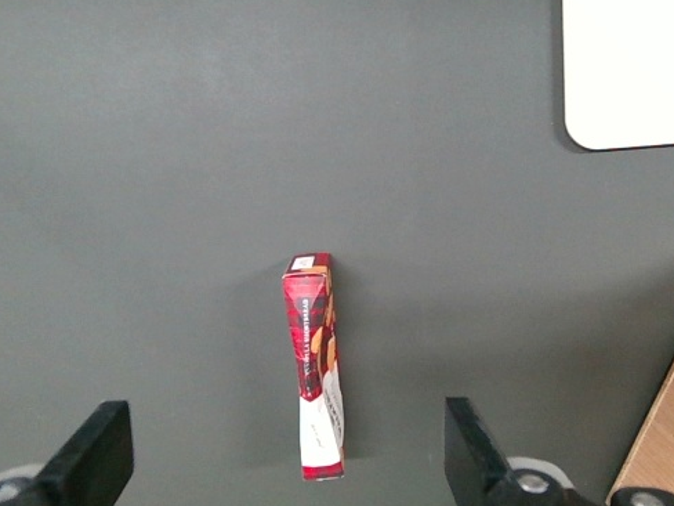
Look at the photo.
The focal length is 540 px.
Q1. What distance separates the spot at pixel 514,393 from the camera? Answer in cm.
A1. 63.4

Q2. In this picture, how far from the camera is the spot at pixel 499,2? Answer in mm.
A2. 558

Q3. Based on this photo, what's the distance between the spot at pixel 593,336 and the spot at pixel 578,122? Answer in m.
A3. 0.243

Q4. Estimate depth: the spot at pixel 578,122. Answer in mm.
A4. 578

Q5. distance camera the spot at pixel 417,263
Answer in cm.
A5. 60.4

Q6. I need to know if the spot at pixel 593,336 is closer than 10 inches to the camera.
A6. no

